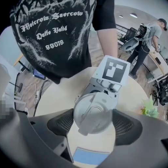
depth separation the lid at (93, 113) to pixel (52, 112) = 186 mm
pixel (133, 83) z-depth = 288 mm
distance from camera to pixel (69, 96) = 297 mm
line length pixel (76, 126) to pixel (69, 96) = 184 mm
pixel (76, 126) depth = 226 mm
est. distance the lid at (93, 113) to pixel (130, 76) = 461 mm
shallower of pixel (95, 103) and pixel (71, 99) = pixel (95, 103)
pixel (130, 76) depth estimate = 312 mm
